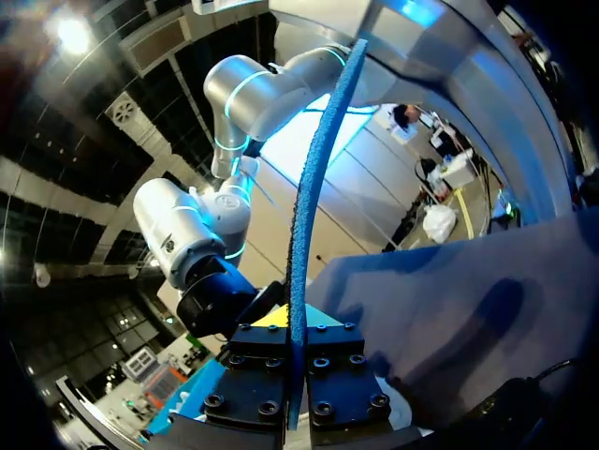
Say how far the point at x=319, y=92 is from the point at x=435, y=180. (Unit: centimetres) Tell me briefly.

Estimated: 213 cm.

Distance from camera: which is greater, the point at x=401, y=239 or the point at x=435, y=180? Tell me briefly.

Farther: the point at x=401, y=239

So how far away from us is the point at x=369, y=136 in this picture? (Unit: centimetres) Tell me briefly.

Maybe 229 cm.

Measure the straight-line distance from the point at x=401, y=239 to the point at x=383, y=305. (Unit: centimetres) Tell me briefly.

approx 210 cm

